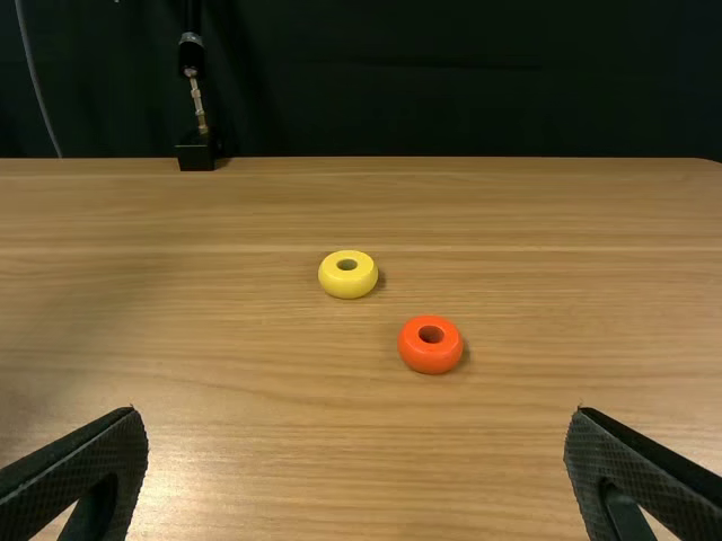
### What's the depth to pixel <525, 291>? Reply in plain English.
From the lens, pixel <525, 291> is about 36.1 centimetres away.

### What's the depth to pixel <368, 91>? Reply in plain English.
From the lens, pixel <368, 91> is about 66.6 centimetres away.

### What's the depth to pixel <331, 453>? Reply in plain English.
From the lens, pixel <331, 453> is about 24.7 centimetres away.

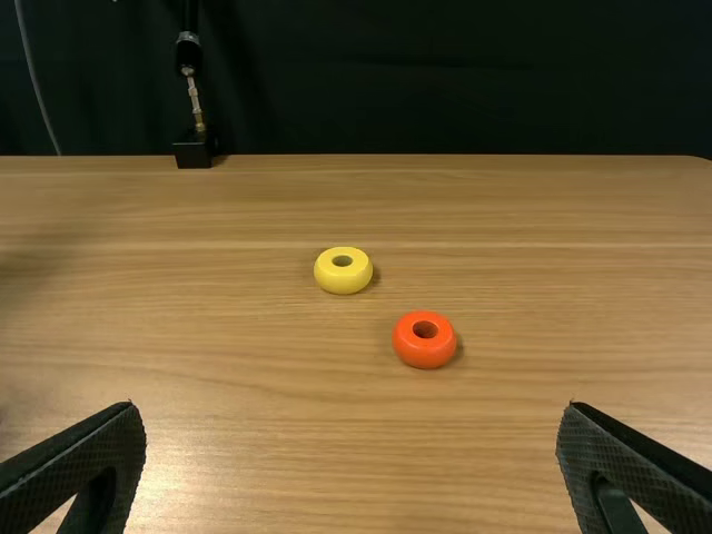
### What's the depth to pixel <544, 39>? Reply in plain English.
From the lens, pixel <544, 39> is about 60.7 centimetres away.

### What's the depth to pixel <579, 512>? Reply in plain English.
From the lens, pixel <579, 512> is about 8.6 centimetres away.

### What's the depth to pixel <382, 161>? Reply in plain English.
From the lens, pixel <382, 161> is about 58.0 centimetres away.

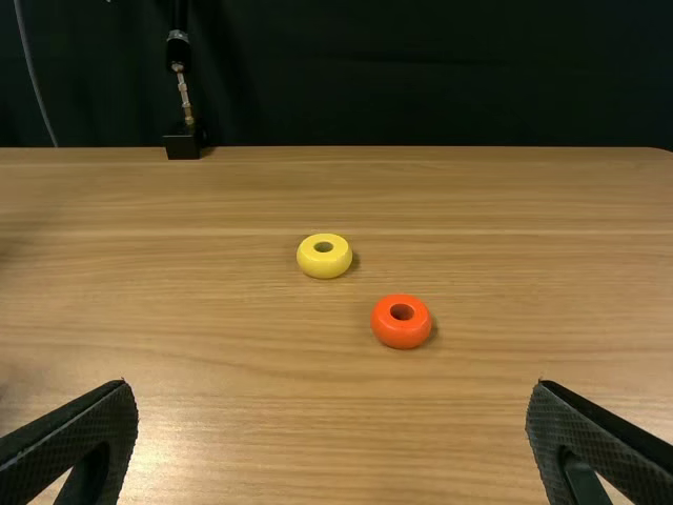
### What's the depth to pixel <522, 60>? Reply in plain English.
From the lens, pixel <522, 60> is about 62.2 centimetres away.

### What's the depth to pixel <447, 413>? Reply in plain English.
From the lens, pixel <447, 413> is about 25.0 centimetres away.

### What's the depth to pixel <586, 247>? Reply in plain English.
From the lens, pixel <586, 247> is about 38.9 centimetres away.

